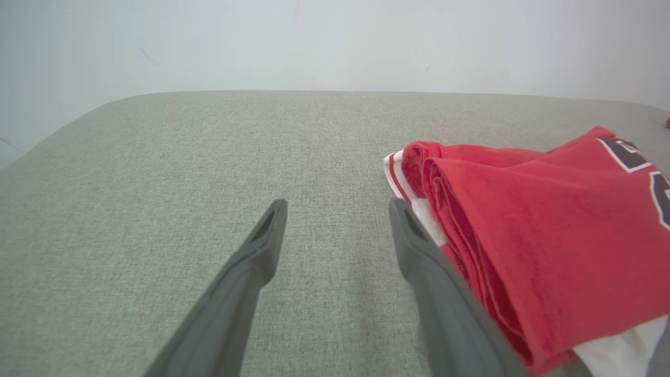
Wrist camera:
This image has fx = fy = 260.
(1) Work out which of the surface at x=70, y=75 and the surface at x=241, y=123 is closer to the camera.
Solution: surface at x=241, y=123
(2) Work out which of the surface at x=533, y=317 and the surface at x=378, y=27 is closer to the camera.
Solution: surface at x=533, y=317
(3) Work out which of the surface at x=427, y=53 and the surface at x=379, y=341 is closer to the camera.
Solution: surface at x=379, y=341
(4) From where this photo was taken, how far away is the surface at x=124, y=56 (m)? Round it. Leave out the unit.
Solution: 0.50
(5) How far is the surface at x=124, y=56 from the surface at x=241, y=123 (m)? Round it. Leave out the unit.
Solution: 0.45
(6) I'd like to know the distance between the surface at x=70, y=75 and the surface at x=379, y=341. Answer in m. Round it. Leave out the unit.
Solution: 0.79
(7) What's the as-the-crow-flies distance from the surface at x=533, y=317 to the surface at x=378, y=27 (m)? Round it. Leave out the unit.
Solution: 0.58
